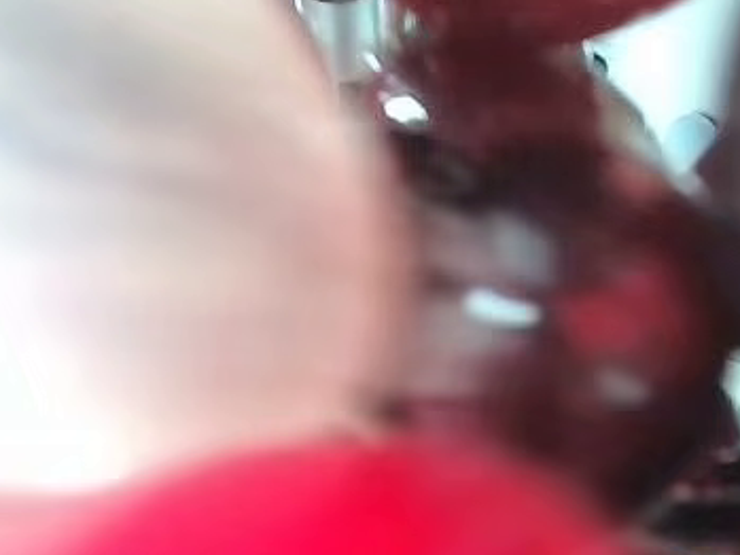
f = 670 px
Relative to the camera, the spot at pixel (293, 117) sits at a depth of 7.5 cm.
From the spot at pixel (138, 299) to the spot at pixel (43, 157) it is 1.7 cm.
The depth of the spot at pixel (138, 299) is 7.2 cm.
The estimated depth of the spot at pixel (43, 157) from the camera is 6.8 cm.
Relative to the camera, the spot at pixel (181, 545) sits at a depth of 7.4 cm.
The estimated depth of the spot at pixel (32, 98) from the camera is 6.7 cm.
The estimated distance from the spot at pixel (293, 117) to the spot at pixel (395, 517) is 4.7 cm.
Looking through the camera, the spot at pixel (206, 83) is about 7.2 cm away.
